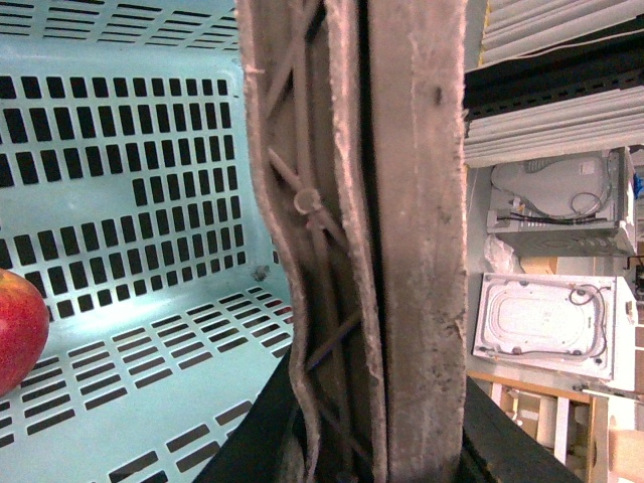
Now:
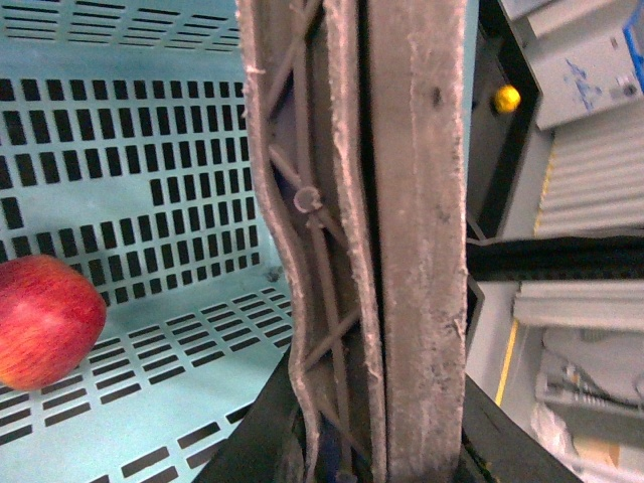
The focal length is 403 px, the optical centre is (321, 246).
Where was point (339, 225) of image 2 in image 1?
moved
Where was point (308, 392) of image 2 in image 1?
moved
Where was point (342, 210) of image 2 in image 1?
moved
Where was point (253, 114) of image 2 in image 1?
moved
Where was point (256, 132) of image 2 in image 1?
moved
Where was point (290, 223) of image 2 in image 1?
moved
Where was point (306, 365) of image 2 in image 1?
moved
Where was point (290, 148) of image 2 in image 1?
moved
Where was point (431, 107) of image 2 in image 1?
moved
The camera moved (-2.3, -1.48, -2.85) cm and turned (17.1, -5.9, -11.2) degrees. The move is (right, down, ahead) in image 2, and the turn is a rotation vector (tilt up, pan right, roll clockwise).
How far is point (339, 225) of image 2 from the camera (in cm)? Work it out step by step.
Match in image 1: it moved, so can't triangulate
Depth ≈ 7.3 cm
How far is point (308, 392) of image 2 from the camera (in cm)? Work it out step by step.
Match in image 1: it moved, so can't triangulate
Depth ≈ 7.2 cm
